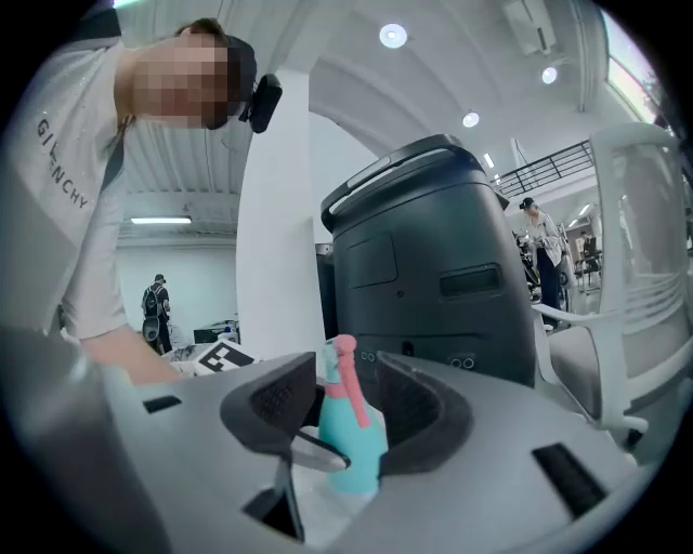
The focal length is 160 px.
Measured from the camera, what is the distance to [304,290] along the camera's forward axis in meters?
0.481

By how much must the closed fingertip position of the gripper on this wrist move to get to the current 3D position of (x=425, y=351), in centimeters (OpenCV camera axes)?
(18.1, 11.2, 20.7)

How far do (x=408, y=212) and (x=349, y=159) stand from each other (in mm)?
2552

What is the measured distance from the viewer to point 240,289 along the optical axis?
0.380 meters

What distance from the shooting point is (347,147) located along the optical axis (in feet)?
7.639

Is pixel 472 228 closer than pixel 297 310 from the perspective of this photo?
Yes

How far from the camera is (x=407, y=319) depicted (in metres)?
0.345

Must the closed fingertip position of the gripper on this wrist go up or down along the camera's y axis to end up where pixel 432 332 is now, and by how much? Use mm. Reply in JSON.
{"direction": "down", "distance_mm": 68}

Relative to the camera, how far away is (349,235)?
0.481m

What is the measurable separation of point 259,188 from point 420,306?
564 mm

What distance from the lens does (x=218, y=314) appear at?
3.127m

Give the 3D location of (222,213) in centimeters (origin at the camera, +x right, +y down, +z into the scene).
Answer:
(-251.2, -126.8, 278.9)

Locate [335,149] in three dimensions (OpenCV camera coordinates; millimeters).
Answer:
(-145, -1947, 2166)

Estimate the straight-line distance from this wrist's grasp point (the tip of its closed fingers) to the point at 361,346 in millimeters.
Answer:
362

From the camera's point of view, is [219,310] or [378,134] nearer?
[219,310]

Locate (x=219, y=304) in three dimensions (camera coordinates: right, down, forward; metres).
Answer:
(-2.875, 0.678, 3.184)

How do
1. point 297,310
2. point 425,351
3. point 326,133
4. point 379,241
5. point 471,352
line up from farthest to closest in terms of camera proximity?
point 326,133 → point 297,310 → point 379,241 → point 425,351 → point 471,352

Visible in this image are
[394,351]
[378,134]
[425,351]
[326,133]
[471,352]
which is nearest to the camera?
[471,352]

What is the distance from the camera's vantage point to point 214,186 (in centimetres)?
203.6

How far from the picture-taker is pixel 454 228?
29.4cm

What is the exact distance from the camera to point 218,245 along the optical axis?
3.363 metres

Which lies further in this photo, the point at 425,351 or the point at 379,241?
the point at 379,241

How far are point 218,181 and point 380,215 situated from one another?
2.880 m

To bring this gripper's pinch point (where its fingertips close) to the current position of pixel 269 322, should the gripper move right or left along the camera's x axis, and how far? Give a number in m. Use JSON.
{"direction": "left", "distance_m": 0.195}

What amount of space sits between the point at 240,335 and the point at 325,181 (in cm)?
207.1

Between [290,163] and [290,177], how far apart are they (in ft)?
0.238

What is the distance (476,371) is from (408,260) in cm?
27.5
